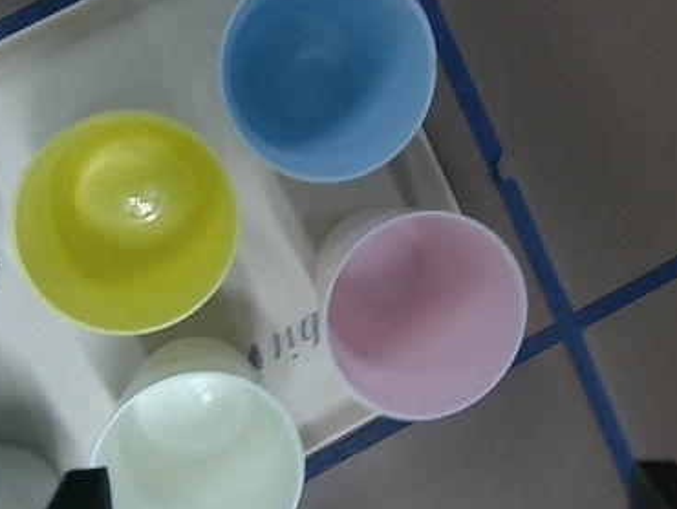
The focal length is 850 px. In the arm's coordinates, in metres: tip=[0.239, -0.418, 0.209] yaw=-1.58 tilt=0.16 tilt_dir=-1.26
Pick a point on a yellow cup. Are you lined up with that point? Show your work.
Yellow cup: pixel (125, 211)
Spot straight below the gripper: (255, 280)
Error right in the image ≈ -0.054 m
Error up in the image ≈ 0.034 m
Image right, in the arm's axes = (cos(yaw), sin(yaw)) = (cos(-1.58), sin(-1.58)) = (-0.009, -1.000)
Image up, in the arm's axes = (-sin(yaw), cos(yaw)) = (1.000, -0.009)
Move = error right × image right + error up × image up = -0.054 × (-0.009, -1.000) + 0.034 × (1.000, -0.009) = (0.034, 0.054) m
Goal = tip + move = (0.239, -0.418) + (0.034, 0.054) = (0.273, -0.364) m
Length of the move = √(0.034² + 0.054²) = 0.064 m
Lined up (within 0.02 m)? 0.064 ≥ 0.02, so no
